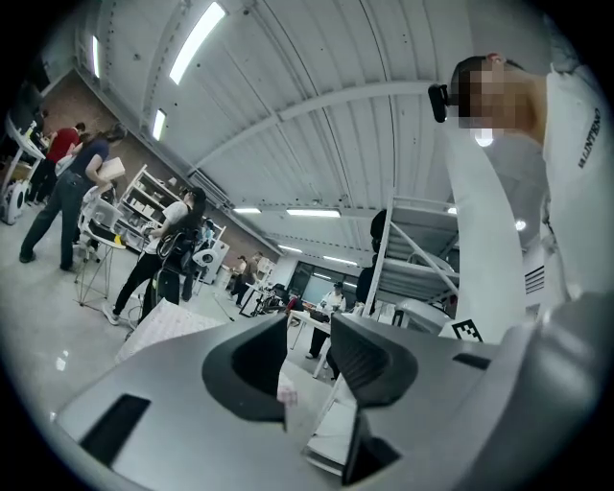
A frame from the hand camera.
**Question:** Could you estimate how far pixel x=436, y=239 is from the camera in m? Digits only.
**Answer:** 1.05

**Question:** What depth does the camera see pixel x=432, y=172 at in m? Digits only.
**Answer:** 1.50

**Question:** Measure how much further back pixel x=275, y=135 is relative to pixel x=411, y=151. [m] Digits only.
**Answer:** 0.51

